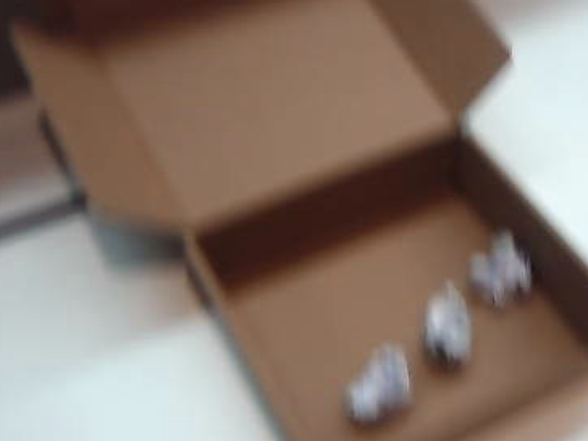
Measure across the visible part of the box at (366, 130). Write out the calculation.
Actual size ≈ 24.0 cm
Edge pixels: (176, 231), (506, 57)
Size in the image = √((506 − 176)² + (231 − 57)²) = 373 px
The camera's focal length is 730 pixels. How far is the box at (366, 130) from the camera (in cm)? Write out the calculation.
Depth = focal length × actual size ÷ size in the image = 730 × 24.0 ÷ 373 = 47.0 cm
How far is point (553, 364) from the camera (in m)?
0.468
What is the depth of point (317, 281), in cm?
49.8
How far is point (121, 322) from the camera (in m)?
0.482
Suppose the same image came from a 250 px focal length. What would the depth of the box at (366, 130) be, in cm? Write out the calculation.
Depth = focal length × actual size ÷ size in the image = 250 × 24.0 ÷ 373 = 16.1 cm
